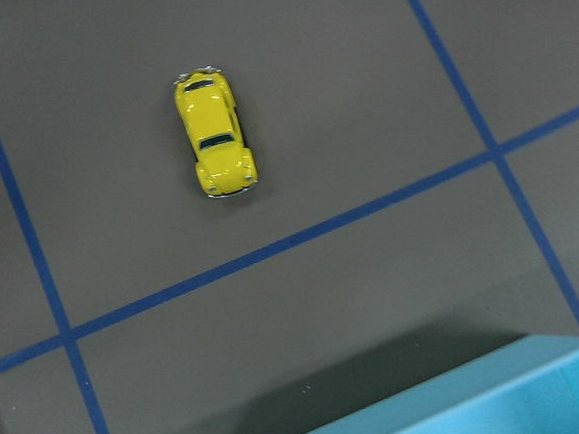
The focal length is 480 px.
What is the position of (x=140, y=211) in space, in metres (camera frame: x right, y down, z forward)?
(-0.126, -0.004, 0.407)

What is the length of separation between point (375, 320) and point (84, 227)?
255 millimetres

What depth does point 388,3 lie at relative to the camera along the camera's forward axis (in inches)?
16.72

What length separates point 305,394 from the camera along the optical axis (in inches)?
15.09

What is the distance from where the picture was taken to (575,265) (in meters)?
0.389

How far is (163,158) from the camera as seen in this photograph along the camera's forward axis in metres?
0.413

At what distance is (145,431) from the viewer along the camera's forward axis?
38.4cm

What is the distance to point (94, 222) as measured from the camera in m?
0.408

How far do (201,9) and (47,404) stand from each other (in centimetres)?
35.9

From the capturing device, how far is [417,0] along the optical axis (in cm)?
42.4

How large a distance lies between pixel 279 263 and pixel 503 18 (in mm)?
295

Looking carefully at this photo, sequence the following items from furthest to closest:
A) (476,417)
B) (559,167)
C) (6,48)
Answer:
(6,48) > (559,167) > (476,417)

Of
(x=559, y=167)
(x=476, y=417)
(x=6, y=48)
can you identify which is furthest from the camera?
(x=6, y=48)

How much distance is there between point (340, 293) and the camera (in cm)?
39.3

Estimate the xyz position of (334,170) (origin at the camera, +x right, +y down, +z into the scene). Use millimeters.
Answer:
(38, -40, 406)

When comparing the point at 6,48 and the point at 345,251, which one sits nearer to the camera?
the point at 345,251

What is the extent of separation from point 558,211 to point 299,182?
8.61 inches

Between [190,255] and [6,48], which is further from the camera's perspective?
[6,48]

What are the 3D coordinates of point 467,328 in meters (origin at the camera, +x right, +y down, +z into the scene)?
(0.145, 0.091, 0.385)

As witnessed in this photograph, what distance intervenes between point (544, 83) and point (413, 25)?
4.90 inches

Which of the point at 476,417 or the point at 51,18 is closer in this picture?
the point at 476,417

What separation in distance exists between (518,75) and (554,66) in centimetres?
3.3

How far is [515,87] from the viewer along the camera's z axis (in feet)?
1.347
